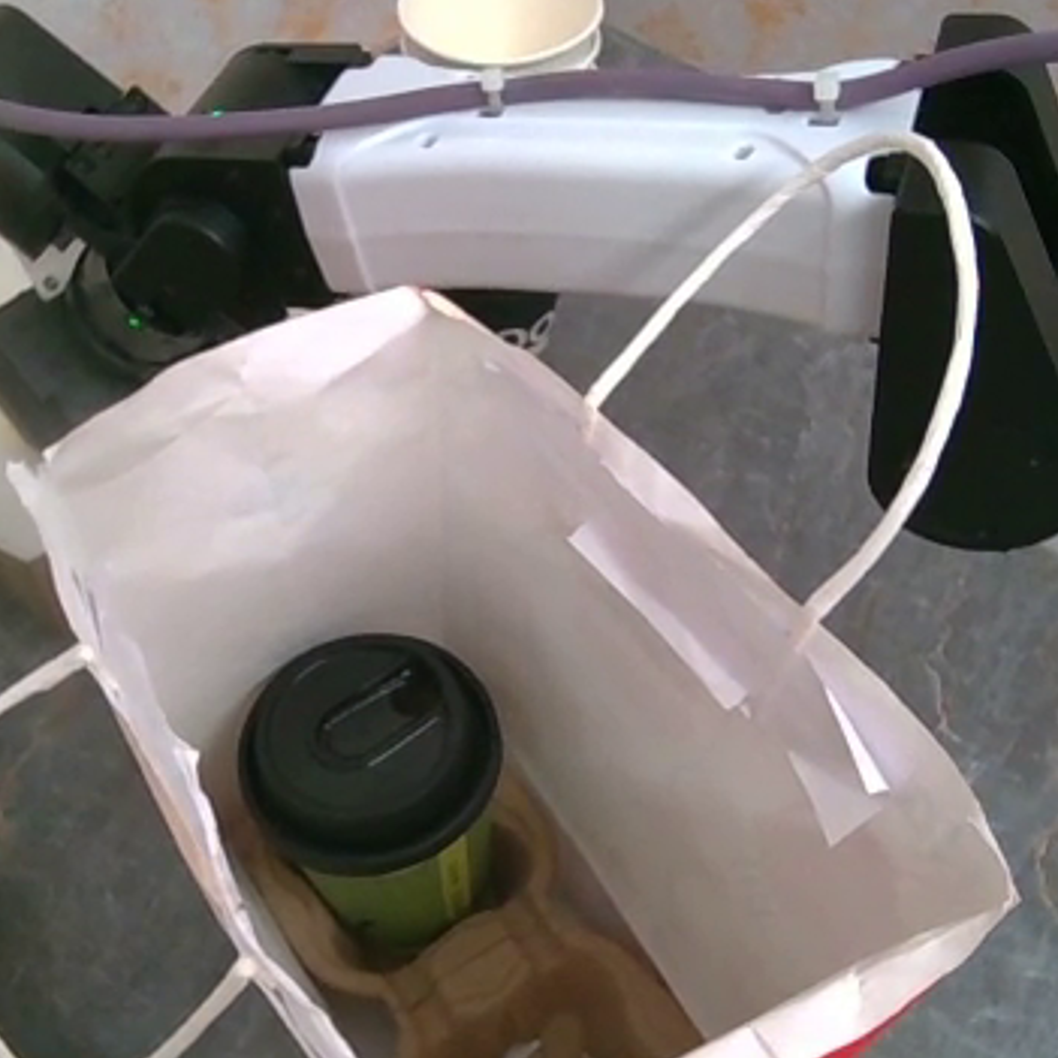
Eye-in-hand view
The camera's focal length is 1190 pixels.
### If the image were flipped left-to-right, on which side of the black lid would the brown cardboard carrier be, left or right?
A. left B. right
A

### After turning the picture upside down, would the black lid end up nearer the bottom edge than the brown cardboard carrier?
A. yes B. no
A

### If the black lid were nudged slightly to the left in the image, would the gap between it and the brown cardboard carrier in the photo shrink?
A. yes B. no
B

